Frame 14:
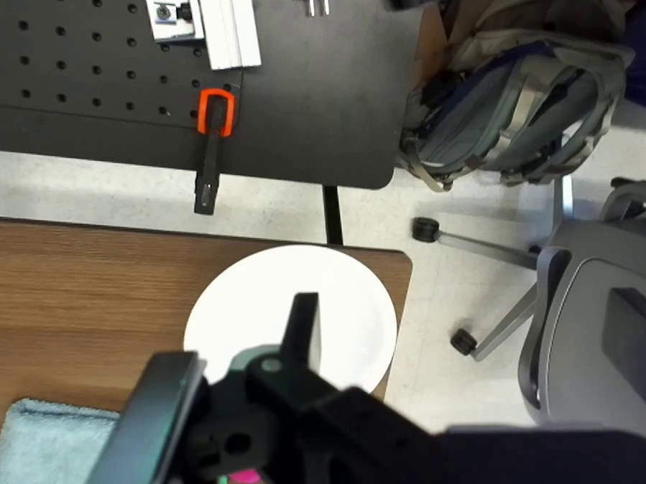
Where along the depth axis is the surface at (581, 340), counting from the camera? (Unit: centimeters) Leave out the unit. 81.4
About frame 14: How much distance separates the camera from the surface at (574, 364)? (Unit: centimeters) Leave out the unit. 83.0
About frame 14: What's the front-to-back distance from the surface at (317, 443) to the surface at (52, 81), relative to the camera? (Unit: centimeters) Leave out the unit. 35.9
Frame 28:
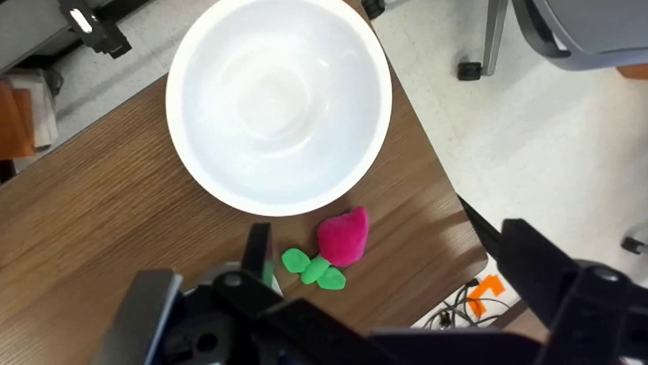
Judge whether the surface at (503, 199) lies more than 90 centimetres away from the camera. Yes.
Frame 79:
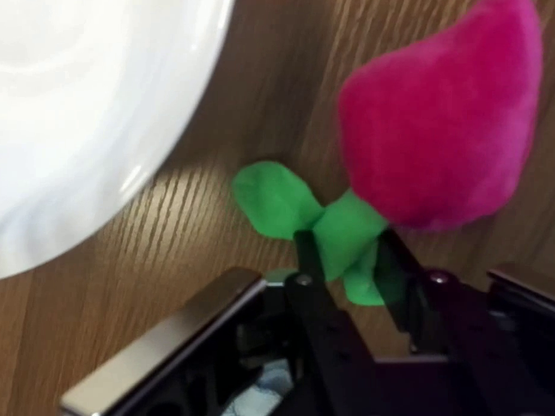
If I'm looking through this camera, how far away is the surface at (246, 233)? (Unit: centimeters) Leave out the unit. 18.7
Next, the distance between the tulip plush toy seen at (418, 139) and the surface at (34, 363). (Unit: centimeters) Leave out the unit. 20.9
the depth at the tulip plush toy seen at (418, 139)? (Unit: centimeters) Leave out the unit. 13.4
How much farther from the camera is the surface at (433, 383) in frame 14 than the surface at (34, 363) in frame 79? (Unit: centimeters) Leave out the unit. 114.4
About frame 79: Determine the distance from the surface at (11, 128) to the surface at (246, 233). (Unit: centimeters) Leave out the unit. 10.3
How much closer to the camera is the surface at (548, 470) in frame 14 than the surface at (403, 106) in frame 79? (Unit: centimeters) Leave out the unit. 5.2
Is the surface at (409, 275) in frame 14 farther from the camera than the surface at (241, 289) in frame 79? Yes.
